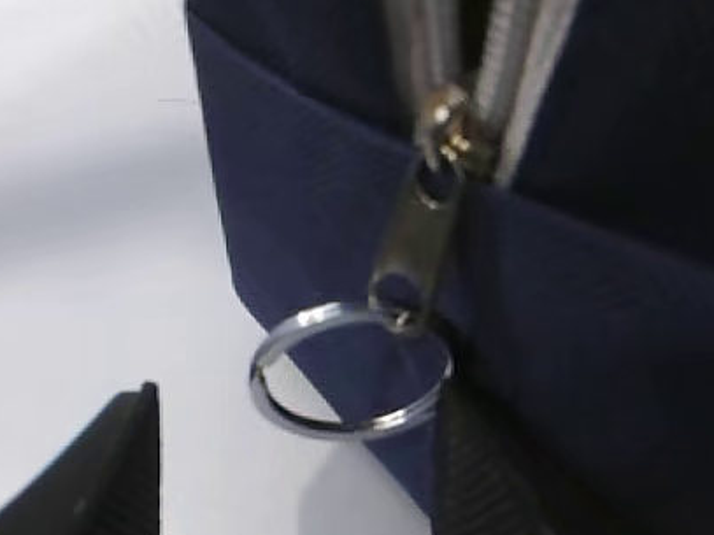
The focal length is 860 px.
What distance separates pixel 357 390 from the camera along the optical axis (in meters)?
0.15

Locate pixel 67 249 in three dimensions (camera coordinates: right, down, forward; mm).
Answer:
(-81, -5, 238)

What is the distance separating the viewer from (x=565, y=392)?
0.10 m

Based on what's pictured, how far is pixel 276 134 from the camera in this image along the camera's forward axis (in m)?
0.11

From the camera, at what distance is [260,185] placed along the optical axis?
127 mm

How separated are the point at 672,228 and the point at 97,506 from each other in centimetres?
6.2

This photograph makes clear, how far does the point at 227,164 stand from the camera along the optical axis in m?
0.13

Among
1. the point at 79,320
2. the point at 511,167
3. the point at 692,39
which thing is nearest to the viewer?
the point at 692,39

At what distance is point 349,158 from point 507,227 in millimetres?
22

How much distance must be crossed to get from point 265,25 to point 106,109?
201mm

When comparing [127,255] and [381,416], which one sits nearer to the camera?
[381,416]

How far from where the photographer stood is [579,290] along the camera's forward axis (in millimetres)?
93

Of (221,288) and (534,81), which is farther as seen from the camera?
(221,288)

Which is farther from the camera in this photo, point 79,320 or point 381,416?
point 79,320

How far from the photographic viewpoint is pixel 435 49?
8.6cm

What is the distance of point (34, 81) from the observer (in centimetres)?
29.9

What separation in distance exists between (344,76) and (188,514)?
115mm

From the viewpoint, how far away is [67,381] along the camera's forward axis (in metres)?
0.20

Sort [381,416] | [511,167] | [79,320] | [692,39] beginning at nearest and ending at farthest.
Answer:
[692,39] → [511,167] → [381,416] → [79,320]

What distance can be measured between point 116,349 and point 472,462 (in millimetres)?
132

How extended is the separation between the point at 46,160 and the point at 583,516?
0.734 feet

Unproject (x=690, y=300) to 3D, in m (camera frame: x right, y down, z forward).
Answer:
(0.032, 0.003, 0.085)

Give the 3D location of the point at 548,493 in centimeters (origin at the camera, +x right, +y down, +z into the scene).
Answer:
(2.0, 2.3, 9.0)
